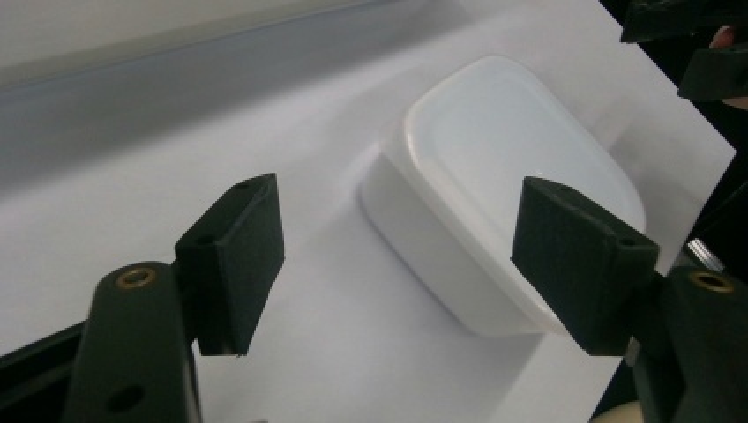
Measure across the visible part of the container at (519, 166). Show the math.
True size ≈ 12.1 cm
Opposite edges: (424, 281), (584, 130)
Size in the image = √((584 − 424)² + (281 − 130)²) = 220 px
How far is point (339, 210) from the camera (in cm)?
20.3
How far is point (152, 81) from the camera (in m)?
0.187
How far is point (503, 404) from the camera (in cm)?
19.8
